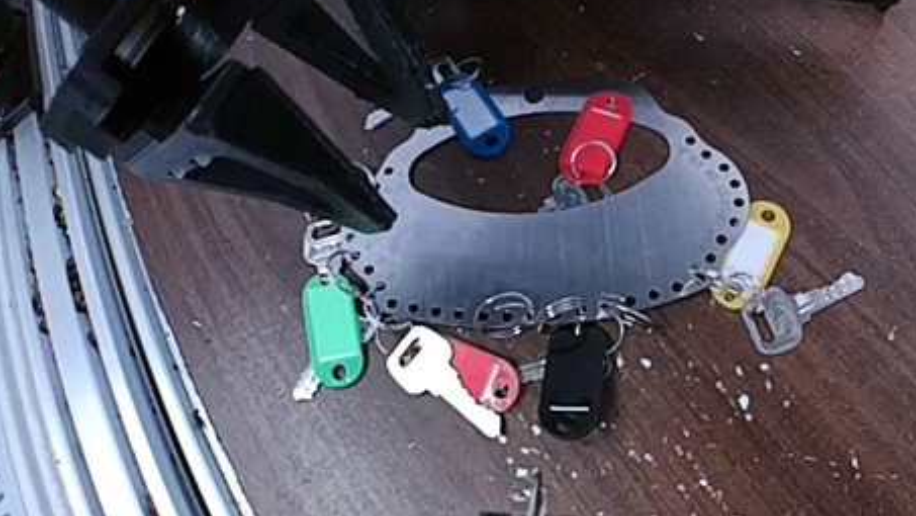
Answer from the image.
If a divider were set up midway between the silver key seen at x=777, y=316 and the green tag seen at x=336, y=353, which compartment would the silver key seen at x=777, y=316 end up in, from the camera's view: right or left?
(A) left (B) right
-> (B)
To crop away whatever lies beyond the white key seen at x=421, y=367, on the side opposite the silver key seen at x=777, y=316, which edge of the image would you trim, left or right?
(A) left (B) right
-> (A)
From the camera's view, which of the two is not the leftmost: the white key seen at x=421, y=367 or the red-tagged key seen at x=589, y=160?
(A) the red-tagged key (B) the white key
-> (A)
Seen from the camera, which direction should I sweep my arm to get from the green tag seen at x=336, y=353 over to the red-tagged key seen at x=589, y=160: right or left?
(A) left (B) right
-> (B)
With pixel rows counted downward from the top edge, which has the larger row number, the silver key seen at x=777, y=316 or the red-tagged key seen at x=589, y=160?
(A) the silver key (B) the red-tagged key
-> (A)
